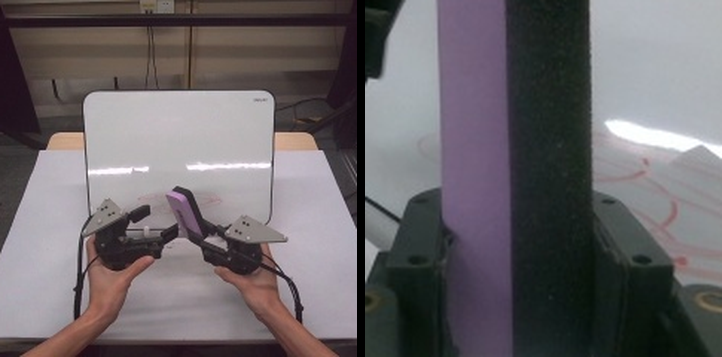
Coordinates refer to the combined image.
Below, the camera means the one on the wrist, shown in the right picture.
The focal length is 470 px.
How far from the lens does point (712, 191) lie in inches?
7.11

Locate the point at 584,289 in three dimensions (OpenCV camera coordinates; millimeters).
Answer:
(7, 19, 79)

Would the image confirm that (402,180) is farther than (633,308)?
Yes

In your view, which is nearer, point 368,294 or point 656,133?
point 368,294

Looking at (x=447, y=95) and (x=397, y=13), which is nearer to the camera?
(x=447, y=95)

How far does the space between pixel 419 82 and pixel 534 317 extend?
0.227 meters

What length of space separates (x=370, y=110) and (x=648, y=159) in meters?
0.186

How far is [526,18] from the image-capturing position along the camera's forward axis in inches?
3.00

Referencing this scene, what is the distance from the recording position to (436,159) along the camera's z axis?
25.1 centimetres

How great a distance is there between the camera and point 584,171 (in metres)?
0.078

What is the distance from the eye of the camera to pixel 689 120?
0.193m

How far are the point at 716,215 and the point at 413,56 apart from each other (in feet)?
0.658

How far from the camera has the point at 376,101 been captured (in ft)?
0.957

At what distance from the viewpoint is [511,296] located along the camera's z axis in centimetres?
7.7

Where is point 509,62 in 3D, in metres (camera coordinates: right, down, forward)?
(-0.006, -0.018, 0.076)

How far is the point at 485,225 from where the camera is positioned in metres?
0.076

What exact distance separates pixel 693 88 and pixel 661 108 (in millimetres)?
14
